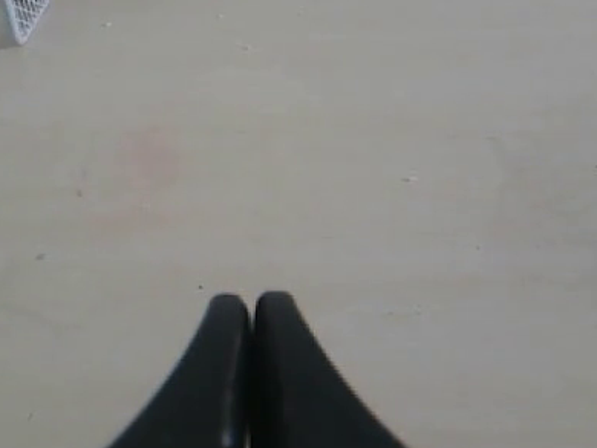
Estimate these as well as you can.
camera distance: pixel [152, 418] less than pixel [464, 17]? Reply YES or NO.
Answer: YES
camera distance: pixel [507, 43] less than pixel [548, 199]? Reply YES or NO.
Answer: NO
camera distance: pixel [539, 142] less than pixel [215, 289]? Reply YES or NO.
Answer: NO
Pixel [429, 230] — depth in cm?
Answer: 39.8
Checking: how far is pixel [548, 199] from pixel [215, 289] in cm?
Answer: 18.6
